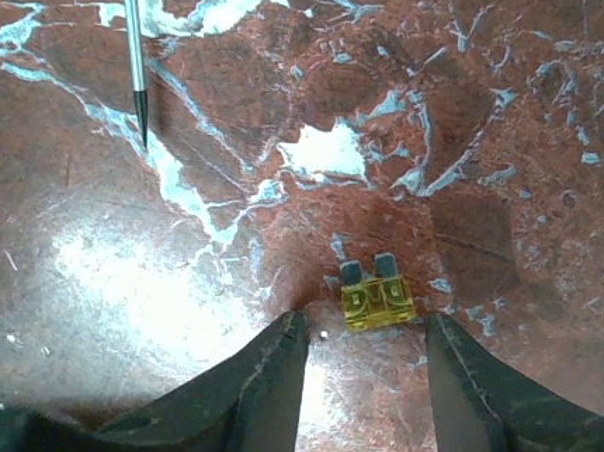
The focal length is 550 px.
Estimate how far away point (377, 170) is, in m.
0.137
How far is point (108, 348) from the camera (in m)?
0.154
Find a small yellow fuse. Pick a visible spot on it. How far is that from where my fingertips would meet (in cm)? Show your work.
Where the fingertips would meet: pixel (349, 322), depth ≈ 14.9 cm
Small yellow fuse: pixel (377, 301), depth ≈ 14.6 cm
Ahead = object depth − fingertip depth = 14.6 − 14.9 = -0.3 cm
Right of the fingertips ≈ 0.7 cm
Down from the fingertips ≈ -0.6 cm
Straight-line distance = √(ahead² + right² + down²) = √((-0.3)² + 0.7² + (-0.6)²) = 1.0 cm
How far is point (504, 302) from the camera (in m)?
0.150
